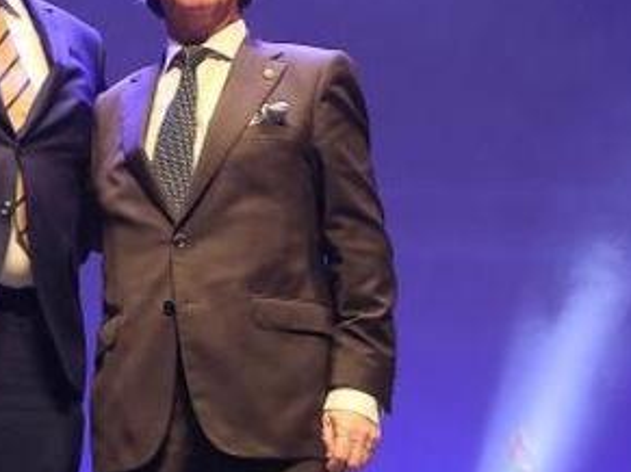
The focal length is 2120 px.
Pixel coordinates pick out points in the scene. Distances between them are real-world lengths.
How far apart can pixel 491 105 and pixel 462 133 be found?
3.5 inches

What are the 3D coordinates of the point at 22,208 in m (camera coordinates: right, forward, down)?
(-0.34, 2.42, -0.03)

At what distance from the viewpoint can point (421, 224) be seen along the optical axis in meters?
4.56

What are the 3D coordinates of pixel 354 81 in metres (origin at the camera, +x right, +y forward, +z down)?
(0.05, 2.62, -0.19)

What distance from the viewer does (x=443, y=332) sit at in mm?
4534

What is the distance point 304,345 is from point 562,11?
2391mm

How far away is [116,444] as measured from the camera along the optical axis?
2446 mm

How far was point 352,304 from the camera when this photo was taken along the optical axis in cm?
250

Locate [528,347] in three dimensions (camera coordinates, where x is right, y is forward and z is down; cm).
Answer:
(45, 456, 24)

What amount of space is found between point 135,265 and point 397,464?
2.04 metres

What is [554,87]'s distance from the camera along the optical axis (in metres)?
4.68

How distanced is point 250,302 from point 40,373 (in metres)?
0.27

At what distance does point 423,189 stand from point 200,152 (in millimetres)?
2051

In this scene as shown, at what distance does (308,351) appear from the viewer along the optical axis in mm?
2476

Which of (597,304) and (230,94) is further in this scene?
(597,304)

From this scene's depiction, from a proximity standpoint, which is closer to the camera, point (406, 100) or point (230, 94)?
point (230, 94)

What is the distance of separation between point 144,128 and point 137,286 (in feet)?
0.71

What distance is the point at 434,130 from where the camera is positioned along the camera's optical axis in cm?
461

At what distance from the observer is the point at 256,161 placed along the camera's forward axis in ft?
8.31

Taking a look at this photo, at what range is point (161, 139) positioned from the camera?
258 centimetres
